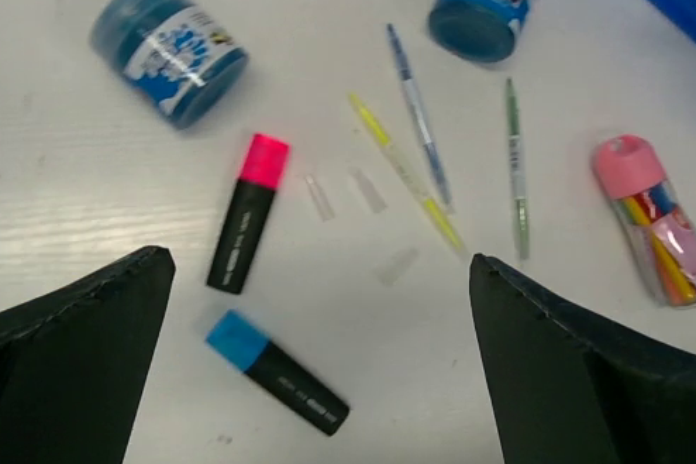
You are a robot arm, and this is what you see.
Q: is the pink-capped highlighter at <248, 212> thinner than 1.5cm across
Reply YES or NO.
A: NO
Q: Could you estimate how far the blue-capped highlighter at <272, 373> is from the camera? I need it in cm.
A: 34.8
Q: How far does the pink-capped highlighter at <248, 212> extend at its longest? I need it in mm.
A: 104
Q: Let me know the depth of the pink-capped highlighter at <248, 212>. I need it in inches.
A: 13.9
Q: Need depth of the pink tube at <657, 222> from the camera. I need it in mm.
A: 400
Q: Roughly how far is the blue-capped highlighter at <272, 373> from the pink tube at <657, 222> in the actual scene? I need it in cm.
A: 29.3
